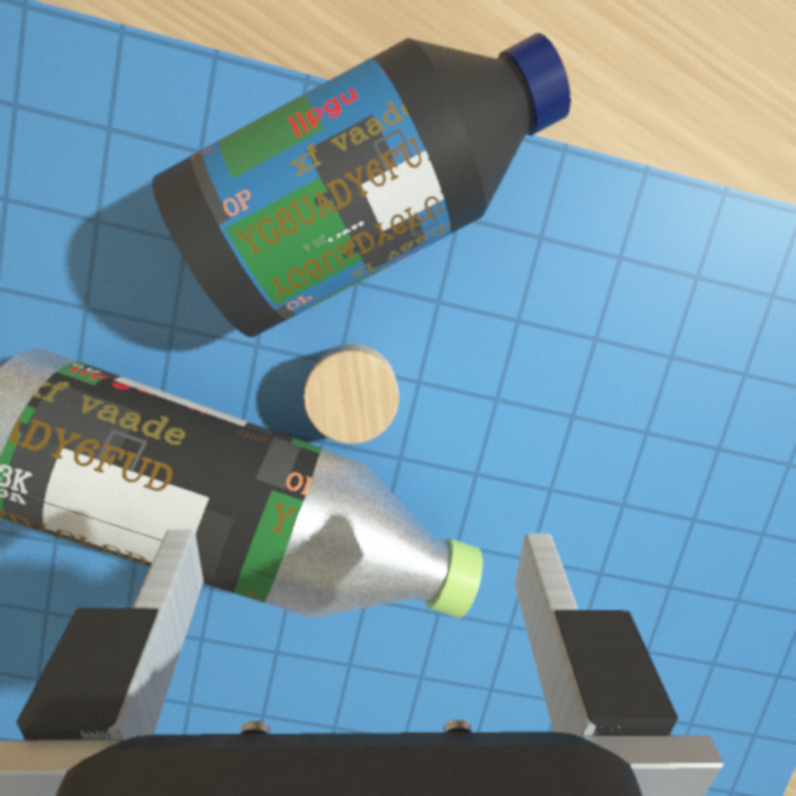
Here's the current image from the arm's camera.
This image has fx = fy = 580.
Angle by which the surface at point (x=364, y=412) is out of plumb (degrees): 90
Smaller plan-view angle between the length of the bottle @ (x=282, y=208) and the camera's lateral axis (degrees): 27
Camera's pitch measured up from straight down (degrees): 12
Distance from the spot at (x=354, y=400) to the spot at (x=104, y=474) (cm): 9.4
